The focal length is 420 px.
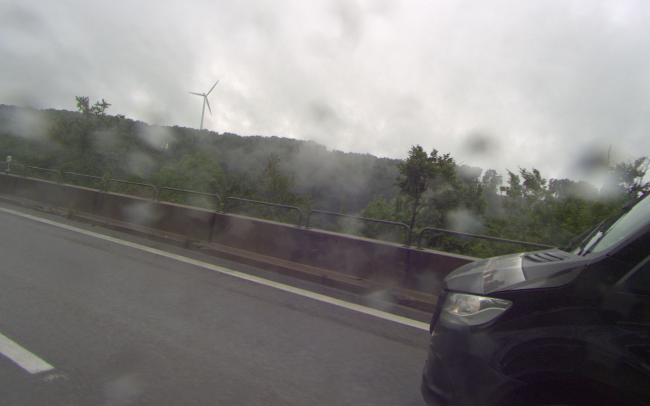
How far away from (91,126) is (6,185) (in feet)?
56.4

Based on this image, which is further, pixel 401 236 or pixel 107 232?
pixel 401 236

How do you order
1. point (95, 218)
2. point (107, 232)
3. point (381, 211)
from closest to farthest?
point (107, 232), point (95, 218), point (381, 211)

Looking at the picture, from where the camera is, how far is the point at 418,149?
49.2ft

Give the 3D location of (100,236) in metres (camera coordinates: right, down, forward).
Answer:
(-5.21, 0.74, 10.01)

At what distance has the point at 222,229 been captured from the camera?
10013mm

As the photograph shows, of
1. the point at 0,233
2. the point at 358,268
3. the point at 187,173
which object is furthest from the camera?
the point at 187,173

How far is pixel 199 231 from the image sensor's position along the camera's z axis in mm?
10361

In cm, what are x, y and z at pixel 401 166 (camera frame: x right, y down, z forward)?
(254, -119, 1402)

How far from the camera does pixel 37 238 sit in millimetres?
8710

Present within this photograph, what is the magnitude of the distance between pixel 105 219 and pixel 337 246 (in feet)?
25.0

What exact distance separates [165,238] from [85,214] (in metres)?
4.02

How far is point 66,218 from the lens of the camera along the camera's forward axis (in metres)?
12.4

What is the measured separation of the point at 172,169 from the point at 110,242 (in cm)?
2253

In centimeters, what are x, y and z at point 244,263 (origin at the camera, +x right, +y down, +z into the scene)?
(-164, 119, 867)

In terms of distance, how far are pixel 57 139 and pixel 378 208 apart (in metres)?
28.1

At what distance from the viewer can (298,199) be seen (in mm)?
23151

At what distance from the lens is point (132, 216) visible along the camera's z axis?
39.1 ft

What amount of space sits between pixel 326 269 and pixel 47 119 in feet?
113

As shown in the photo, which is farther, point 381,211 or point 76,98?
point 76,98

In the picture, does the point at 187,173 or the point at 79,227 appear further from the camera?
the point at 187,173

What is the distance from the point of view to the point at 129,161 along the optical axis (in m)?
34.4

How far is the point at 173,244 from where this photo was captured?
32.5 ft
